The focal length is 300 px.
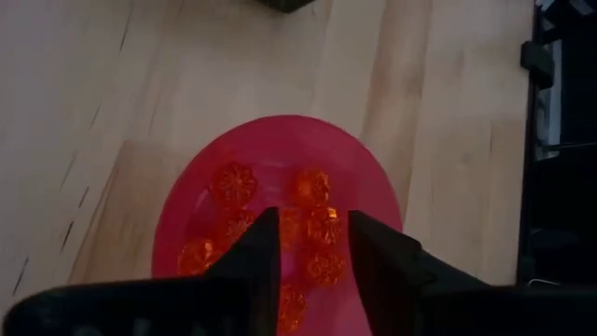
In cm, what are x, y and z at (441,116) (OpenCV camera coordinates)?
(11.3, -4.4, 24.2)

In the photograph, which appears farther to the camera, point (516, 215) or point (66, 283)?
point (516, 215)

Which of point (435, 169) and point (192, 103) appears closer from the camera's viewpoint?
point (192, 103)

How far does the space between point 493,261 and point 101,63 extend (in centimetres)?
31.6

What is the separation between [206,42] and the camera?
15.9 centimetres

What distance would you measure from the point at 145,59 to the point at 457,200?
239mm

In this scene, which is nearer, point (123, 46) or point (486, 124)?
point (123, 46)

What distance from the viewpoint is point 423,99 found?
23.3cm

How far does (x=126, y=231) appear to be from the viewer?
0.138 m

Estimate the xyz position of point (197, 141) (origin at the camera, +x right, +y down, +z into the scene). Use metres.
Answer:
(-0.053, -0.015, 0.154)

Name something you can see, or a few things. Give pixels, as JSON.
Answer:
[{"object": "round pink-red bowl", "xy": [177, 202]}]

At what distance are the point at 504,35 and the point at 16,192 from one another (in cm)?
38.2

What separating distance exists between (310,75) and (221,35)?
5.6 cm

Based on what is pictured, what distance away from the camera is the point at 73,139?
131 mm

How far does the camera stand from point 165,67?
149mm

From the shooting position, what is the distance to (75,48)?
0.133 m

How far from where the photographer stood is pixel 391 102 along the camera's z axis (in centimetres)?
21.8

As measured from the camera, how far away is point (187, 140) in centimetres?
15.2
